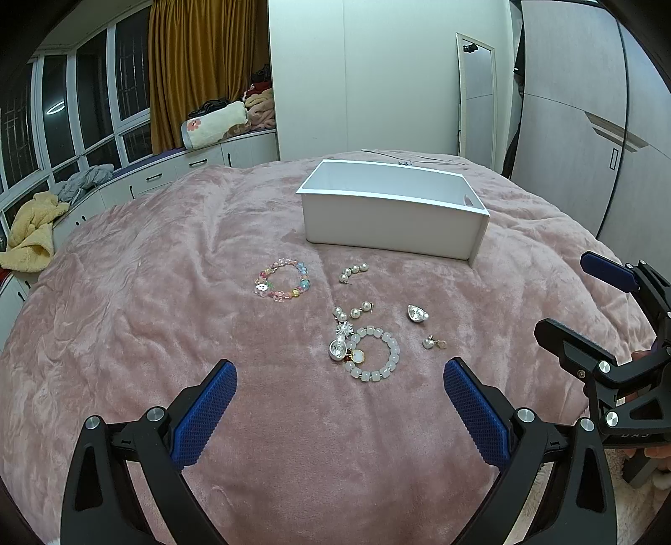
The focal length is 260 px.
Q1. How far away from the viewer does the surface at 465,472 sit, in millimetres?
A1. 166

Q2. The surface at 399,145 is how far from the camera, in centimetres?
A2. 141.1

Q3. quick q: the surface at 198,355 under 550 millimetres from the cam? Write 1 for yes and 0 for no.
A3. 1

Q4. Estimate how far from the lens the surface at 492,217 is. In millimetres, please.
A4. 482

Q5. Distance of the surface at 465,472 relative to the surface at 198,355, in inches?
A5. 11.6

